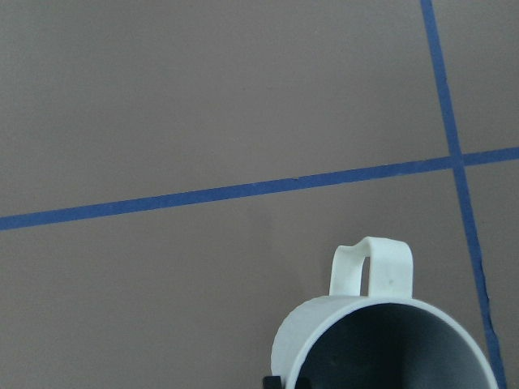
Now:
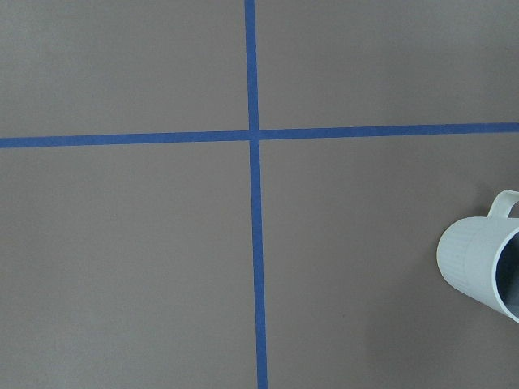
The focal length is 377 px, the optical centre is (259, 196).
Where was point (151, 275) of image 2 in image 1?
out of view
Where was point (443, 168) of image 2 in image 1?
[204, 247]
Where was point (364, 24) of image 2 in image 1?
[86, 77]
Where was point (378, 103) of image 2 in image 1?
[111, 172]
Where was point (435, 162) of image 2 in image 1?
[191, 240]
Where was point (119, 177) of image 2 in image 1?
out of view
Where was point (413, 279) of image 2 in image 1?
out of view
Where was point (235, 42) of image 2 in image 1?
out of view
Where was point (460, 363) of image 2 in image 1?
out of view
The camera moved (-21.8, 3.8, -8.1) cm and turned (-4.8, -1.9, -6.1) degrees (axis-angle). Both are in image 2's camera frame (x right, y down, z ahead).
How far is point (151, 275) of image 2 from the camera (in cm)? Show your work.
In image 1: out of view, so can't triangulate
Estimated depth ≈ 37.0 cm
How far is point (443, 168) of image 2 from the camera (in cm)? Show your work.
In image 1: (204, 247)
Lens distortion: small
Corrected for the turn = (204, 247) rotated by (4.8, 1.9, 6.1) degrees = (214, 210)
Disparity in x = 214 - 443 = -229 px
Pixels from centre = 214 - 259 = -45 px
Depth = (focal length × move right - pixels from centre × move ahead) / disparity = (377 × (-21.8) - (-45) × (-8.1)) / (-229) = (-8218.6 - 364.5) / (-229) = -8583.1 / (-229) = 37.5 cm
